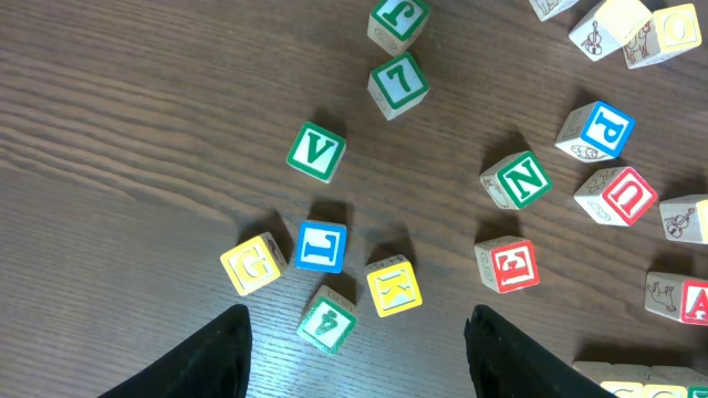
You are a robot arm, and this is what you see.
In the gripper's forward direction, the gap from the tips to the green-faced cube at 517,181 measures 14.8 centimeters.
Along the gripper's pointing direction, the yellow-faced cube at 254,261 lies ahead of the fingertips by 11.9 centimeters.
Centering the tool tip on the block at 399,87 calls for a sideways translation of 2.9 centimeters to the right.
To line up with the yellow-faced cube at 254,261, the gripper must shift left.
